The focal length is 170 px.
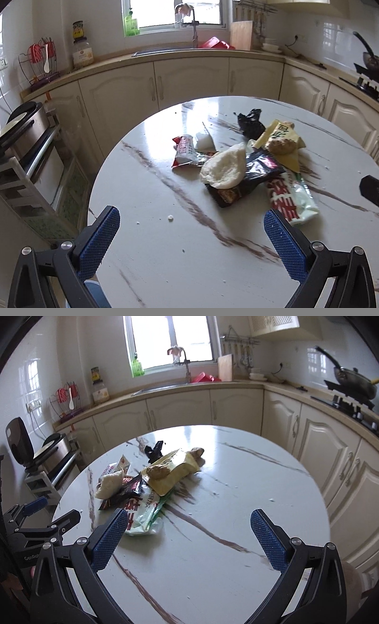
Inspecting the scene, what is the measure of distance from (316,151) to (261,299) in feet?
1.007

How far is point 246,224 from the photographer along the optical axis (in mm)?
192

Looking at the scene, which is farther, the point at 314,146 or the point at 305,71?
the point at 305,71

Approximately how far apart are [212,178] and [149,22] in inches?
58.46

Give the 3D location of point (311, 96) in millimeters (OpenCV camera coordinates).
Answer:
(697, -336, 771)

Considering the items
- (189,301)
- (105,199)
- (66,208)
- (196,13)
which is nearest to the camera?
(189,301)

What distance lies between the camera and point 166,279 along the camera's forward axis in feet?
0.473

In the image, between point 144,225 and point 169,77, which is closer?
point 144,225

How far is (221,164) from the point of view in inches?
8.28

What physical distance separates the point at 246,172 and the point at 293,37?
185.8 cm

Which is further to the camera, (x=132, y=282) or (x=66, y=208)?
(x=66, y=208)

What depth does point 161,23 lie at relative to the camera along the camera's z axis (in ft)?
3.705

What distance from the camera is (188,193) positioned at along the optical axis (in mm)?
232

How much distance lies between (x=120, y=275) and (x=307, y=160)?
353mm

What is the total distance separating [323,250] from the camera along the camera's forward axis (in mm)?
54

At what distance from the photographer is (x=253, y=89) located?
1000 millimetres

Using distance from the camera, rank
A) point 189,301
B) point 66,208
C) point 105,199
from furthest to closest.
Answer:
point 66,208, point 105,199, point 189,301

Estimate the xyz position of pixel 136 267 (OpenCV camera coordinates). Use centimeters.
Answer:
(-5.9, 12.4, 15.3)

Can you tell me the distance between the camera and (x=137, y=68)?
0.791m

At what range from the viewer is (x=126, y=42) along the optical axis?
108.9cm

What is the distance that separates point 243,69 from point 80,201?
126.8cm

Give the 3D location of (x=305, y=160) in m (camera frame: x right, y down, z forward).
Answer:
(0.220, 0.011, 0.274)

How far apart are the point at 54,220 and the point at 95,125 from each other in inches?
23.44
